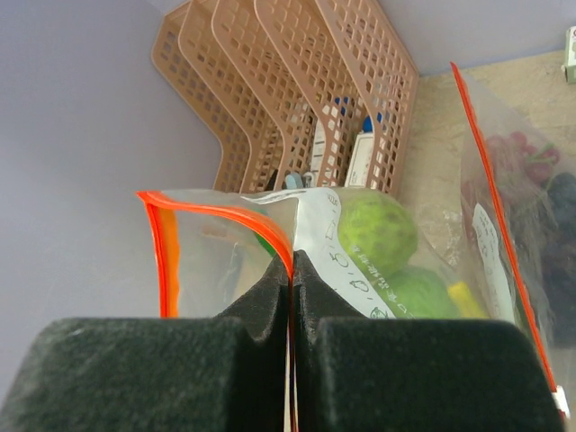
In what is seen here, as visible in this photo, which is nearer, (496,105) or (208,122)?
(496,105)

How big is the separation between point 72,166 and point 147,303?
24.4cm

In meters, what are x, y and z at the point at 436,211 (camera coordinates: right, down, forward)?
(0.193, -0.012, 0.476)

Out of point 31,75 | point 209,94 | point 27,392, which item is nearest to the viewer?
point 27,392

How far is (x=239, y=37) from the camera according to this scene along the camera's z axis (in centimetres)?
49.5

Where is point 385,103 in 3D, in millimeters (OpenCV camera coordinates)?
(124, -160, 478)

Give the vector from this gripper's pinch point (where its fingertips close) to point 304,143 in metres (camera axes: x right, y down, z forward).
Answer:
(0.020, -0.150, 0.464)

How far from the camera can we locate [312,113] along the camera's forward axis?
618mm

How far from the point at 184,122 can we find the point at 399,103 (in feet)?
1.19

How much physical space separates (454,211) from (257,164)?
0.34 m

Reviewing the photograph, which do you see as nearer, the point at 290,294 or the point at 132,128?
the point at 290,294

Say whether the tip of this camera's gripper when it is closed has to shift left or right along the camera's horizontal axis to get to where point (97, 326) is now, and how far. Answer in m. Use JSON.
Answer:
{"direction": "left", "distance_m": 0.018}

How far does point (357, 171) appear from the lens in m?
0.53

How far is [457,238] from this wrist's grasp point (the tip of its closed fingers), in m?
0.36

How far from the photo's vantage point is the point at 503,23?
0.44m

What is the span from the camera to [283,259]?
130mm

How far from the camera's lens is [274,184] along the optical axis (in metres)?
0.61

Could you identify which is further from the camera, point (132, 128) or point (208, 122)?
point (208, 122)

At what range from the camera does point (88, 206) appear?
0.51 m

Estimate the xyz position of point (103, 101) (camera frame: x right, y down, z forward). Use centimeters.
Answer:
(-28.2, -17.8, 52.0)

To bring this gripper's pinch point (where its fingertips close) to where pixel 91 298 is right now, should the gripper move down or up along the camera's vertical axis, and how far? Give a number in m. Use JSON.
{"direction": "down", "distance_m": 0.100}

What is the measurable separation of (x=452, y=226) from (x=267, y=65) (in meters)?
0.36

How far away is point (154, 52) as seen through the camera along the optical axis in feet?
1.84

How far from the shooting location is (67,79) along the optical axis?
482 mm

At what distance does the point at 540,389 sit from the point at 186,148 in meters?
0.65

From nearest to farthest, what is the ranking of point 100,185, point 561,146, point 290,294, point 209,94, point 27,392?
point 27,392 → point 290,294 → point 561,146 → point 100,185 → point 209,94

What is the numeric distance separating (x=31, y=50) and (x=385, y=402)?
59.3 cm
